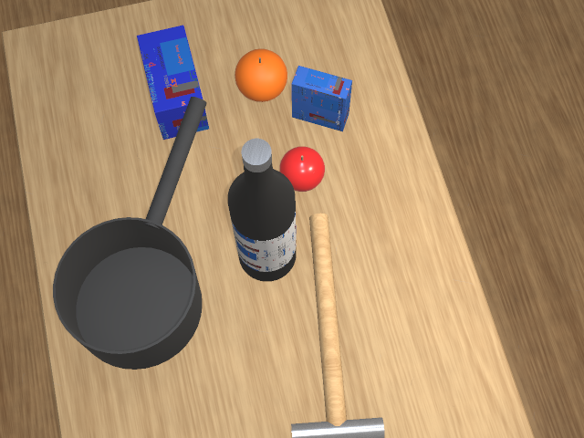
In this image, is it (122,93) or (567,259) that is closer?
(122,93)

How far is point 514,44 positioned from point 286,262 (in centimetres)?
138.0

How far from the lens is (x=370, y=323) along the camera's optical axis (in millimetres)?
1101

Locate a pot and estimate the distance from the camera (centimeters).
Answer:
[134, 277], 112.3 centimeters

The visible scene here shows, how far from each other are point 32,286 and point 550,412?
3.928 ft

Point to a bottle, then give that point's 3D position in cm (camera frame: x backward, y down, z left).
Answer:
(263,214), at (-93.6, -0.4, 3.1)

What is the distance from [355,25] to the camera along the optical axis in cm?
127.1

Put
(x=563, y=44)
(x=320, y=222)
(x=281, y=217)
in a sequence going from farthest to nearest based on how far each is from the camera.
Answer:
(x=563, y=44) → (x=320, y=222) → (x=281, y=217)

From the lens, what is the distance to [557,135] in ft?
6.98

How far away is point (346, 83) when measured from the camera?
112.8 cm

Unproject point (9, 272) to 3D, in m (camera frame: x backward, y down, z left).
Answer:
(-2.007, 0.124, 0.657)

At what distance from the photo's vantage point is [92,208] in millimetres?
1165

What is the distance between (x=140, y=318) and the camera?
1102mm

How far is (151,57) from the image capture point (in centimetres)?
116.3

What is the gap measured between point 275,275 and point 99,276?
9.04 inches

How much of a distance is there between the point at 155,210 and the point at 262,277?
16.4 centimetres

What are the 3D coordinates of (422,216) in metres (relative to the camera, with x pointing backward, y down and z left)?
(-1.156, -0.003, -0.175)

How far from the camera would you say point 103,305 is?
3.640 feet

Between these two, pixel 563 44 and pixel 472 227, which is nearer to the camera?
pixel 472 227
